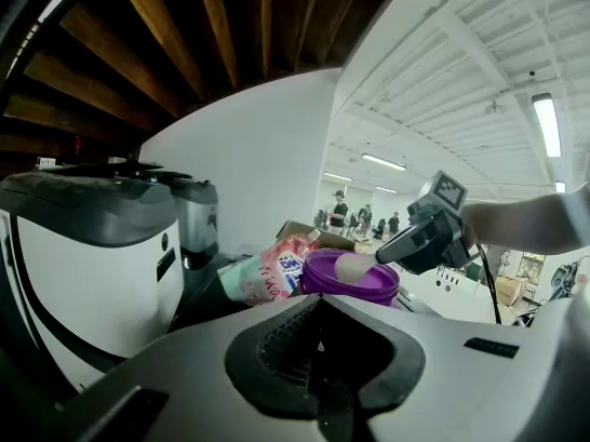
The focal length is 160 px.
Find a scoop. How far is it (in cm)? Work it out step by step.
Position in the image: (348, 268)
Edges: (335, 268), (371, 268)
Size in pixels = 371 − 335 = 36 px
Physical size ≈ 5.7 cm
Depth = focal length × physical size / size in pixels = 160 × 5.7 / 36 = 25.3 cm
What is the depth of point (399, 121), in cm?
223.7
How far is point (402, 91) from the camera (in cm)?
156.3
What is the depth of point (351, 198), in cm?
532.6
